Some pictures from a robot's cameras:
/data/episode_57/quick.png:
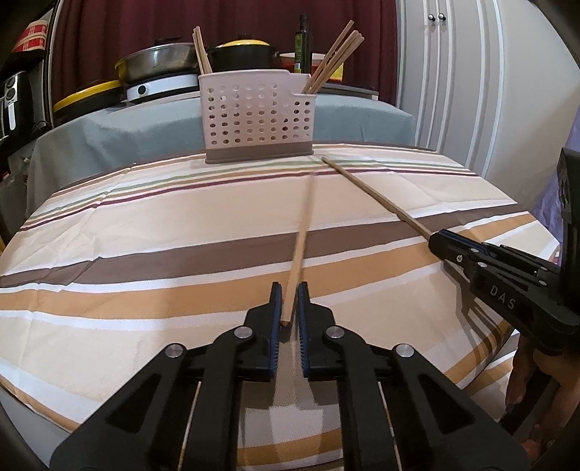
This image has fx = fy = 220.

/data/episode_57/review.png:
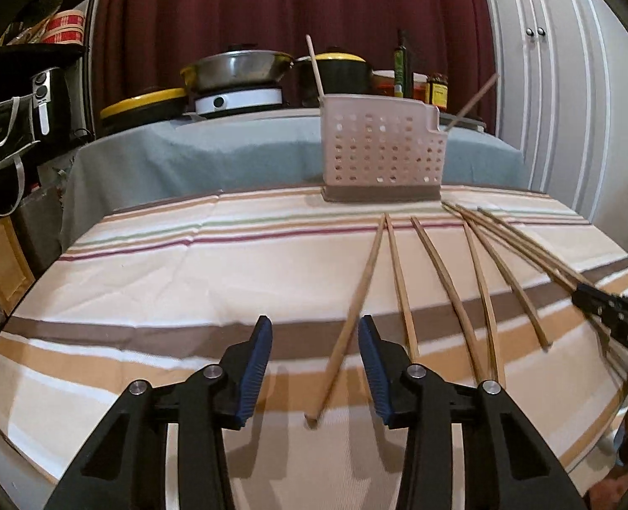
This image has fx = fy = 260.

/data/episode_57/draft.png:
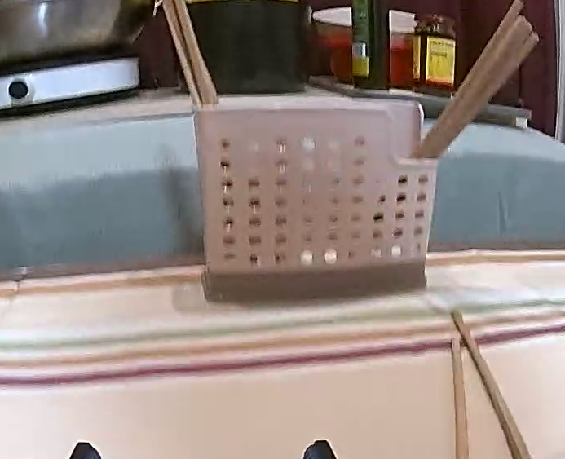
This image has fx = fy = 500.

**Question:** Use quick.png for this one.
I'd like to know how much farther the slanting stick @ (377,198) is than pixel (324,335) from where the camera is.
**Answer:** 0.169 m

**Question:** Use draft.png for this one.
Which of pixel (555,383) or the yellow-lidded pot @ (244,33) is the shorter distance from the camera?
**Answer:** Pixel (555,383)

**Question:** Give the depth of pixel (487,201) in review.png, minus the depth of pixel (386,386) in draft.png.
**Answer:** 0.081 m

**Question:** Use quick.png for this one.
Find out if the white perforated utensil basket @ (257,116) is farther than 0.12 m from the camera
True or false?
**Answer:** True

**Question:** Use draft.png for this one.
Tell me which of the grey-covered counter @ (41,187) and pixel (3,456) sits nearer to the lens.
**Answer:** Pixel (3,456)

